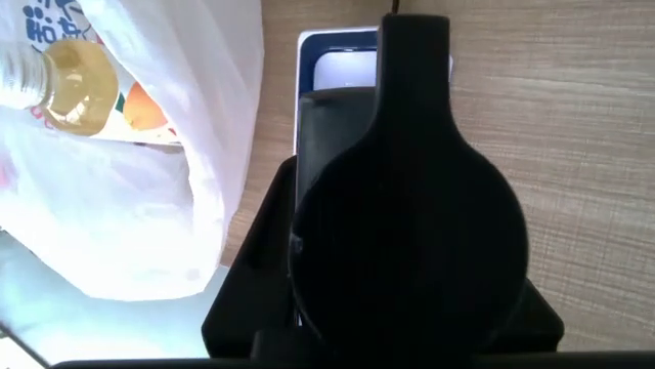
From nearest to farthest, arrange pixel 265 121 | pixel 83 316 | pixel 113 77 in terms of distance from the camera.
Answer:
pixel 113 77, pixel 265 121, pixel 83 316

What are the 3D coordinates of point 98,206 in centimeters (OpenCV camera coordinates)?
(-18.9, 2.0, 27.6)

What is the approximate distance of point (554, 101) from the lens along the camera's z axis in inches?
8.33

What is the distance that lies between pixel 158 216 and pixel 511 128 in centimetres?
30.0

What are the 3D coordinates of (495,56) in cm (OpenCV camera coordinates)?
(11.6, -8.6, 22.7)

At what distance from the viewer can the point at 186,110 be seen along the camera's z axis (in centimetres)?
22.1

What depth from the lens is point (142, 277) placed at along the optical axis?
264 millimetres

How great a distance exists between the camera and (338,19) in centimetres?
28.7

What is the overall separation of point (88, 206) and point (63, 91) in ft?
0.319

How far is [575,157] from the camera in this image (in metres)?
0.206

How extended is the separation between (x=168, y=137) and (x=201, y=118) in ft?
0.257

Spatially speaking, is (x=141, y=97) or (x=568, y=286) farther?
(x=141, y=97)

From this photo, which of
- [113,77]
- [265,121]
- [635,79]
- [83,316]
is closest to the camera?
[635,79]

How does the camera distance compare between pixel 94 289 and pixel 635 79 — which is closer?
pixel 635 79

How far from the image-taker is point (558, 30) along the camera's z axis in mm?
211

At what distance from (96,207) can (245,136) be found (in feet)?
0.443

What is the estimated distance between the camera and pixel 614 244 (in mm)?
198

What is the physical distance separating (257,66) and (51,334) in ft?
7.655

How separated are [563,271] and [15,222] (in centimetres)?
36.9

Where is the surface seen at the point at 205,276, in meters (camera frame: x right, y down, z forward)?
(-0.095, 0.073, 0.263)

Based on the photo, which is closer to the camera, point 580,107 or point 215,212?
point 580,107

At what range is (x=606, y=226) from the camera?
7.85 inches

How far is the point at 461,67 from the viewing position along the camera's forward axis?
9.36 inches
